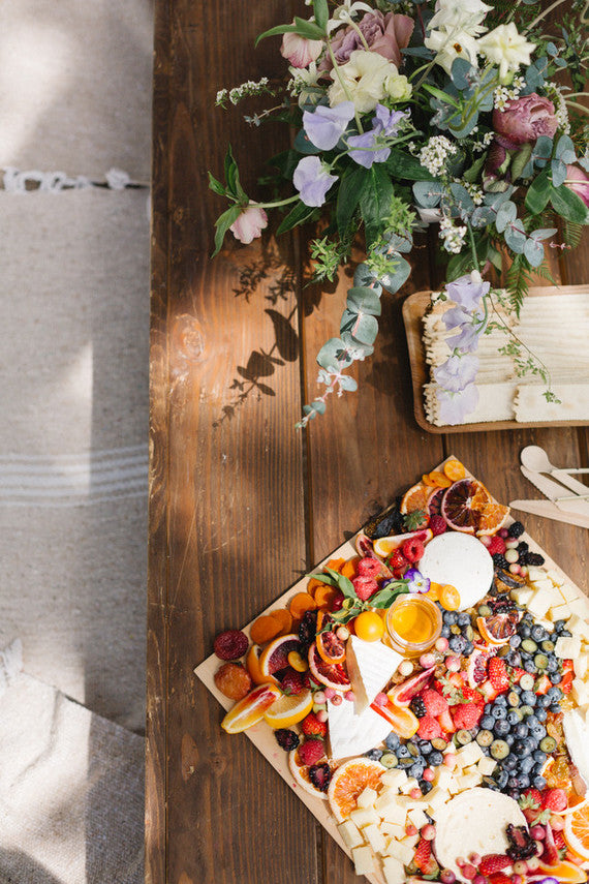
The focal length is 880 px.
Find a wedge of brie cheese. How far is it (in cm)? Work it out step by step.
Location: (369, 669)
Endpoints: (362, 711), (373, 641)
Apparent size = √((373 − 362)² + (711 − 641)²) = 71 px
Physical size ≈ 7.0 cm
Distance from the camera = focal length × physical size / apparent size = 880 × 7.0 / 71 = 86.8 cm
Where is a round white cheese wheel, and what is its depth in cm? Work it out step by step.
Location: (474, 825)
Endpoints: (436, 850), (516, 801)
Apparent size = √((516 − 436)² + (850 − 801)²) = 94 px
Physical size ≈ 9.1 cm
Distance from the camera = focal length × physical size / apparent size = 880 × 9.1 / 94 = 85.2 cm
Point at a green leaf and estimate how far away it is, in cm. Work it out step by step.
Location: (376, 201)
Endpoints: (370, 244), (378, 165)
Apparent size = √((378 − 370)² + (244 − 165)²) = 79 px
Physical size ≈ 6.9 cm
Distance from the camera = focal length × physical size / apparent size = 880 × 6.9 / 79 = 76.9 cm
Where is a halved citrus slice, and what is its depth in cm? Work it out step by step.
Location: (352, 785)
Endpoints: (332, 812), (371, 760)
Apparent size = √((371 − 332)² + (812 − 760)²) = 65 px
Physical size ≈ 6.3 cm
Distance from the camera = focal length × physical size / apparent size = 880 × 6.3 / 65 = 85.3 cm
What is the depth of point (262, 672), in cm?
86.5
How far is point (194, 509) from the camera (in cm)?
92.5
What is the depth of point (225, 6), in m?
1.029
